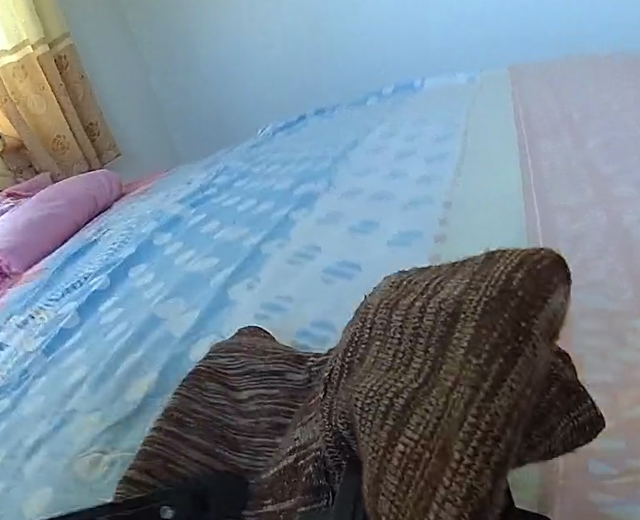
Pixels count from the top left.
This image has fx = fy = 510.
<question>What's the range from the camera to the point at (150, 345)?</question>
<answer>39.5 centimeters.</answer>
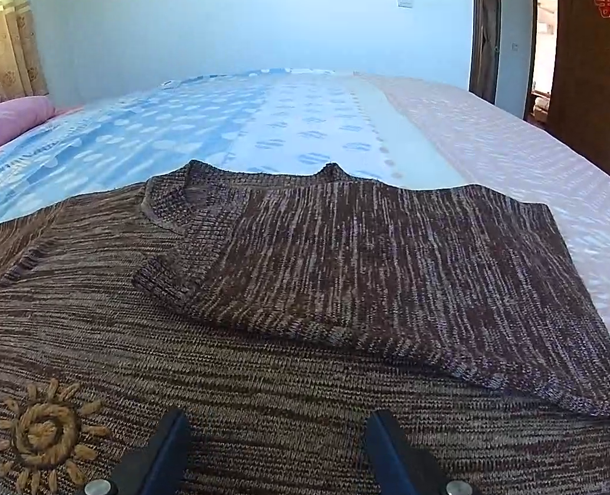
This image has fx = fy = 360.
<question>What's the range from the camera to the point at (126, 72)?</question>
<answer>189.4 centimeters.</answer>
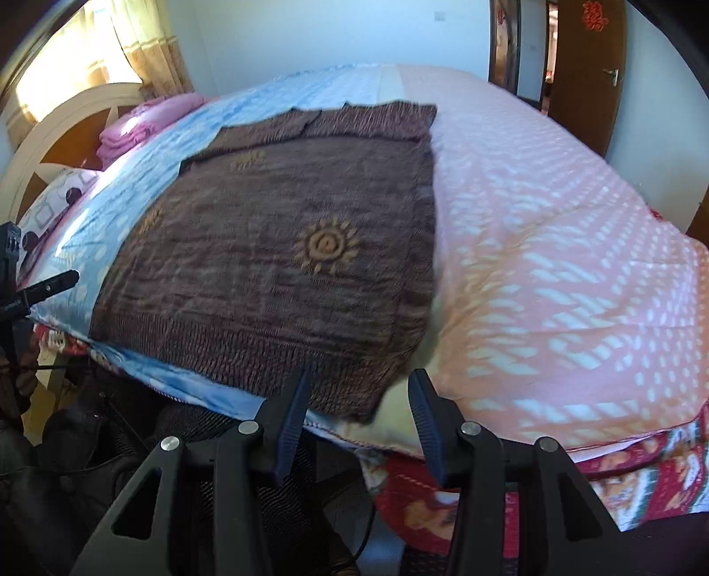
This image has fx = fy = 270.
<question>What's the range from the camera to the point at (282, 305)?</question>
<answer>19.8 centimeters.</answer>
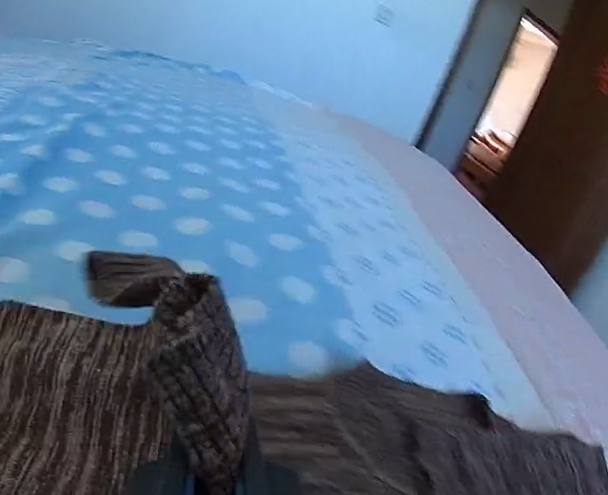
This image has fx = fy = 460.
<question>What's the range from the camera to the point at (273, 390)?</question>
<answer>25.5 centimeters.</answer>
